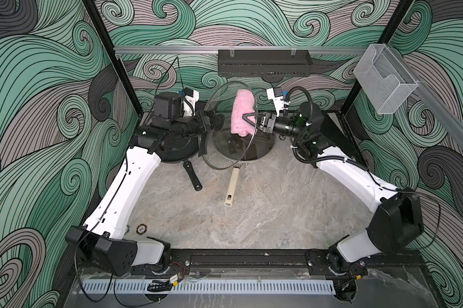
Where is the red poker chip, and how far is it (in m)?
(141, 229), 0.826 m
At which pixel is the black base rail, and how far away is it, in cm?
(313, 261), 73.8 cm
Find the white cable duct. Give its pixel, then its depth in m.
(222, 286), 0.711 m
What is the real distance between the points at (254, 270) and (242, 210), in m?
0.21
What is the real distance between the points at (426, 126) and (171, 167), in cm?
101.1
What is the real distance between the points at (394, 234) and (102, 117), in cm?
105.7
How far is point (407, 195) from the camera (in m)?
0.43
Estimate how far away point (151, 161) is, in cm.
46.5
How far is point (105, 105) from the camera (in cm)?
95.7
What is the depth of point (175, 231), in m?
0.82
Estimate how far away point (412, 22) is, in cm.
80.9
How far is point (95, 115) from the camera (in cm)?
88.2
